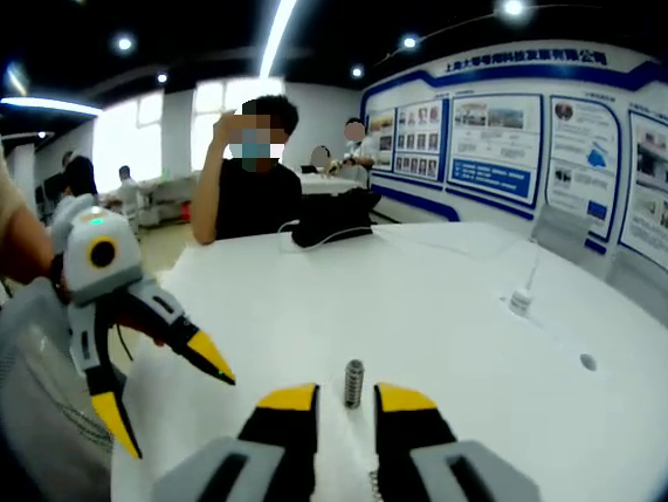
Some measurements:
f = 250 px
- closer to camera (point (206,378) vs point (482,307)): point (206,378)
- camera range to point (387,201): 152.6 inches
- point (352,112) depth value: 170.3 inches
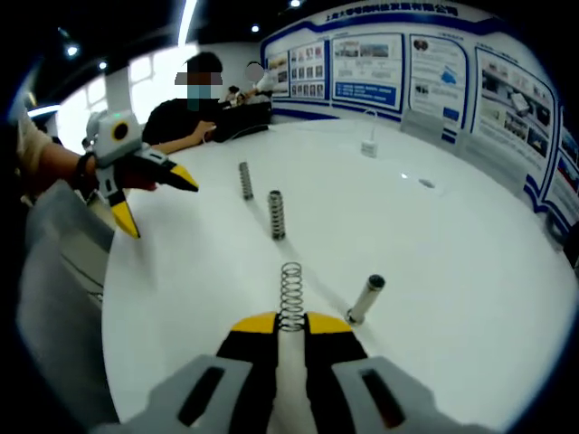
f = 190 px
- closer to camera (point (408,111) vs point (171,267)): point (171,267)
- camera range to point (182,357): 4.2 inches
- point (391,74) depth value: 57.0 inches
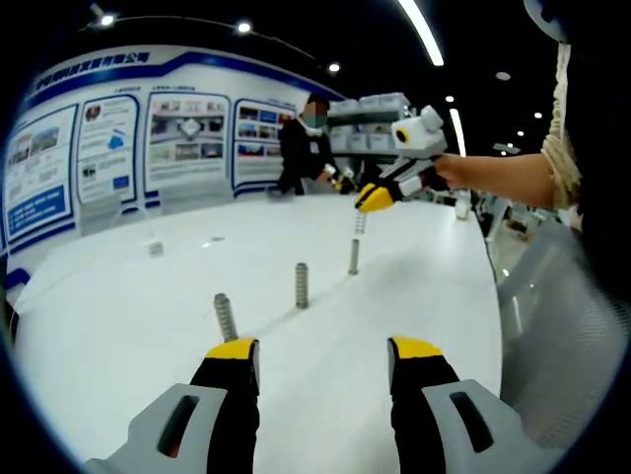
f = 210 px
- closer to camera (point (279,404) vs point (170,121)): point (279,404)
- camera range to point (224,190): 42.4 inches
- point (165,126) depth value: 54.3 inches
